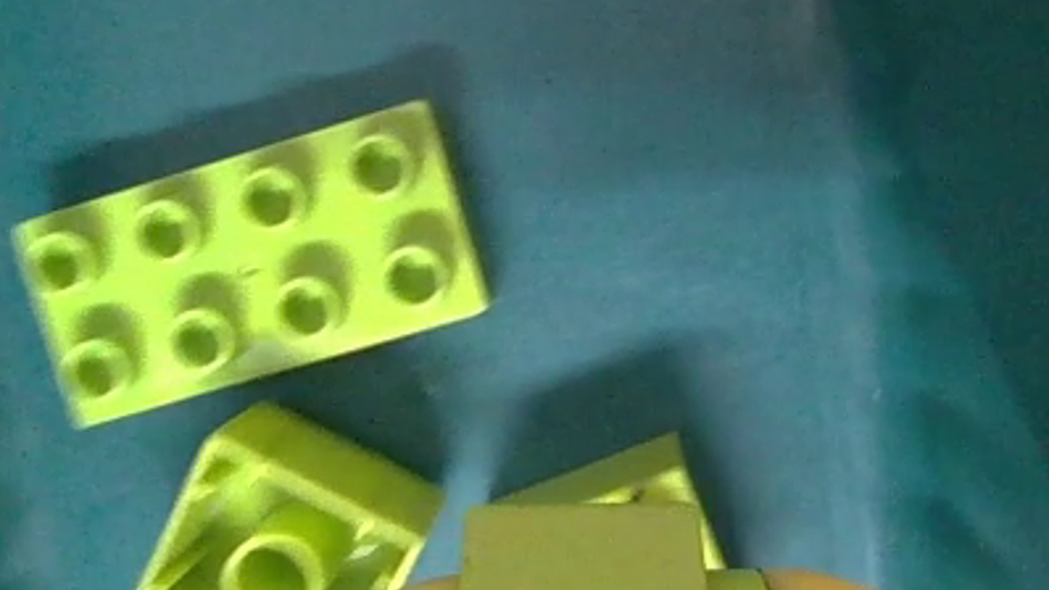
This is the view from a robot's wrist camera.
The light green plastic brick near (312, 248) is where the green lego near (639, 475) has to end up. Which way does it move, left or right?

left

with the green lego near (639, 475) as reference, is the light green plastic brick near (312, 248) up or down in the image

up

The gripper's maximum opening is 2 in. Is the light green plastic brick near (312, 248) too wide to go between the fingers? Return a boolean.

false

